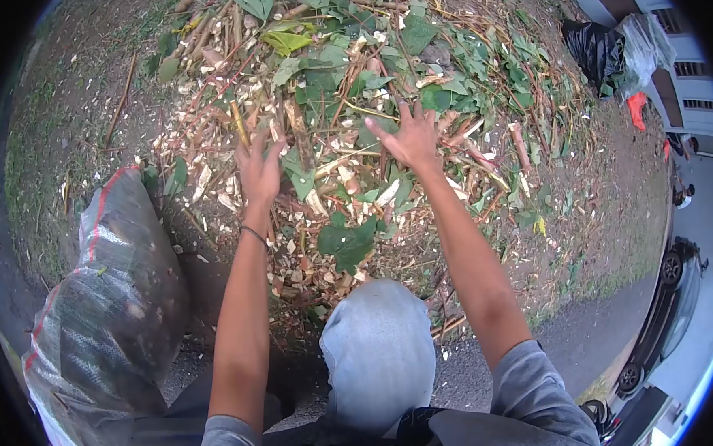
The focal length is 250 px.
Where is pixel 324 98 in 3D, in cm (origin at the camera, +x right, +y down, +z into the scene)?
(-6.1, -23.6, 42.8)

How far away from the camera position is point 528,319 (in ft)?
2.388

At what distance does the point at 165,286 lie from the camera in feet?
1.001

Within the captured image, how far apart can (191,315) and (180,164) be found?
0.359 metres

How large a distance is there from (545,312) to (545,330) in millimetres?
111

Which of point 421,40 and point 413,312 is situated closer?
point 413,312

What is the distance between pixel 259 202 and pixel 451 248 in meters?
0.299

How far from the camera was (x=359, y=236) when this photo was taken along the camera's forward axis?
510mm

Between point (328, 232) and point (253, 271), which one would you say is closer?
point (253, 271)

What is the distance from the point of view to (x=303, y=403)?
0.571 metres

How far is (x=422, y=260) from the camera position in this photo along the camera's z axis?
1.946 feet

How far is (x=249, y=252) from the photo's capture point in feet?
1.066

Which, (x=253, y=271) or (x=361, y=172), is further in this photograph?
(x=361, y=172)

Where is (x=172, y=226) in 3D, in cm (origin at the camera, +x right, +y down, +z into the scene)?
(-42.3, 0.5, 45.8)

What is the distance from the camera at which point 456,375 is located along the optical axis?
26.46 inches

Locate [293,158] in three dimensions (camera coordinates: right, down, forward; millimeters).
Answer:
(-118, -119, 444)

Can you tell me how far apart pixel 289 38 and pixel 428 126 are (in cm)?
34.1

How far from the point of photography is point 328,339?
30.3cm

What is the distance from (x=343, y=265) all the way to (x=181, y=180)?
0.404 metres

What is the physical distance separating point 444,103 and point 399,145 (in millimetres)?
199

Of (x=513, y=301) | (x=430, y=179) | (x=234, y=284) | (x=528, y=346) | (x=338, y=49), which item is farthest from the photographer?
(x=338, y=49)

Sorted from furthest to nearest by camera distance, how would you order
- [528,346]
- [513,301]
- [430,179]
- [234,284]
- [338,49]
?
[338,49] → [430,179] → [234,284] → [513,301] → [528,346]

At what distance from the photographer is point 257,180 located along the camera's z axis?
38.3 centimetres
